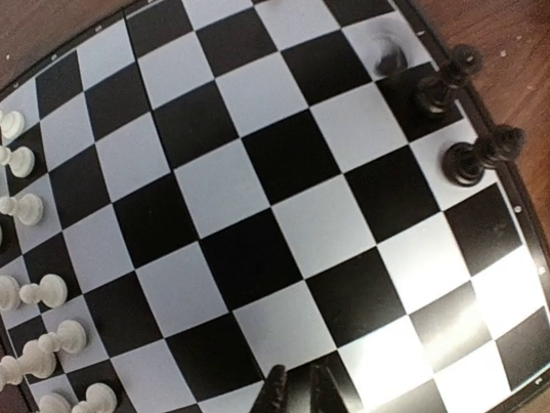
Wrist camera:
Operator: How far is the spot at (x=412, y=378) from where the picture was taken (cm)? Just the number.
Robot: 12.4
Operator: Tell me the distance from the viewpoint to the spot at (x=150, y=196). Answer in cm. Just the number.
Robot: 14.2
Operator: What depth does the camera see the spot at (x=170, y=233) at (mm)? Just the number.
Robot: 140
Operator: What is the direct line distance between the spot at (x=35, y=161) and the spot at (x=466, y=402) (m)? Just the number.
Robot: 0.239
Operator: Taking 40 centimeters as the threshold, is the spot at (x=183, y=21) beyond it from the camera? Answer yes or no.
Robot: No
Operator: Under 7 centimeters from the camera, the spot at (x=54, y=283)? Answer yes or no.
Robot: No
